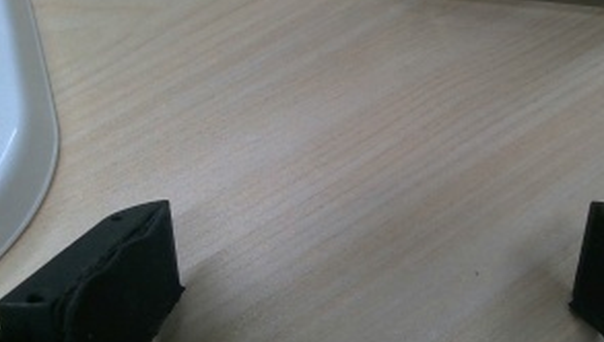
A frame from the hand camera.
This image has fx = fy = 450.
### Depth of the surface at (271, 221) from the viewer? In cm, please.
about 11.1 centimeters

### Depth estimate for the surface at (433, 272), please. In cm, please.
about 10.1 centimeters

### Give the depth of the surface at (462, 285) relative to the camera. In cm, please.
about 9.9 centimeters

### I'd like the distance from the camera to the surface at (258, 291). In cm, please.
about 10.2 centimeters

